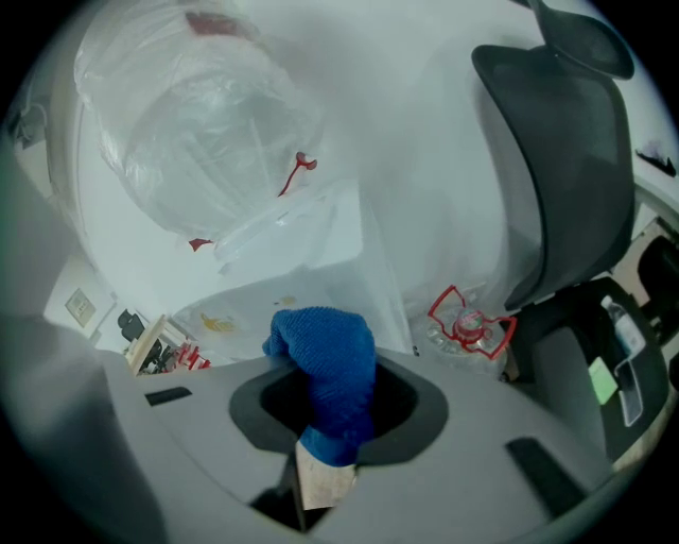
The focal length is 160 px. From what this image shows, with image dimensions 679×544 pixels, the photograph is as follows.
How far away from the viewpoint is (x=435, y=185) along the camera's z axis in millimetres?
277

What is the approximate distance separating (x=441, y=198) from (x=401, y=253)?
15.5cm

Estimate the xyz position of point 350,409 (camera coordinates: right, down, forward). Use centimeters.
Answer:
(0.5, 6.7, 6.2)

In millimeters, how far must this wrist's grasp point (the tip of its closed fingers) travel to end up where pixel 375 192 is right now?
296

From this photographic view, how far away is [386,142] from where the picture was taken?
0.807ft

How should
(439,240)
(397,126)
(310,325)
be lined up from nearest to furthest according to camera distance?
(310,325)
(397,126)
(439,240)

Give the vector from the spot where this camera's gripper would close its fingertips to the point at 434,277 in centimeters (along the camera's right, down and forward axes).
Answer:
(26.8, -2.8, 29.9)

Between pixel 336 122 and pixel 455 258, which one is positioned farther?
pixel 455 258

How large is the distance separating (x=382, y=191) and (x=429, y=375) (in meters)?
0.32

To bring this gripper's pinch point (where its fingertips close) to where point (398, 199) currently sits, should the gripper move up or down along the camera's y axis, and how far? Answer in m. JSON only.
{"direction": "up", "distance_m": 0.196}

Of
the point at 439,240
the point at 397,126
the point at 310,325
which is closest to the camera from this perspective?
the point at 310,325

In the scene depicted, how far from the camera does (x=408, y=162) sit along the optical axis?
26.0 centimetres

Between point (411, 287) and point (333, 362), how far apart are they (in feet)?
1.38

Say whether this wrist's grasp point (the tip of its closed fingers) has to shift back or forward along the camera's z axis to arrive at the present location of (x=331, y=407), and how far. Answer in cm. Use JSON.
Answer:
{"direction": "back", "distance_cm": 4.5}

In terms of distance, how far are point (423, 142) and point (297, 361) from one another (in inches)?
14.51

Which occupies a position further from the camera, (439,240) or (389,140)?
(439,240)

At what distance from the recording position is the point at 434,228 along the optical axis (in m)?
0.33

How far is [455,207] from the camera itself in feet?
0.97

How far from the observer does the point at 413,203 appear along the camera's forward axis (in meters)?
0.31

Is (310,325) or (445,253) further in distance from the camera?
(445,253)

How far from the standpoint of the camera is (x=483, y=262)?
0.36 meters

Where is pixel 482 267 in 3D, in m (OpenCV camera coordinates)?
(0.401, -0.004, 0.365)

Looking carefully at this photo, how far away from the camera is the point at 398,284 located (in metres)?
0.43

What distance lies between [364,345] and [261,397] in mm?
51

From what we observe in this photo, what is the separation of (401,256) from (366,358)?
34.7 centimetres

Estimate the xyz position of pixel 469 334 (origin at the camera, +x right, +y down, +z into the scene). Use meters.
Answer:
(0.263, 0.133, 0.260)

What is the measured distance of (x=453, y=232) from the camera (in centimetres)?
32.8
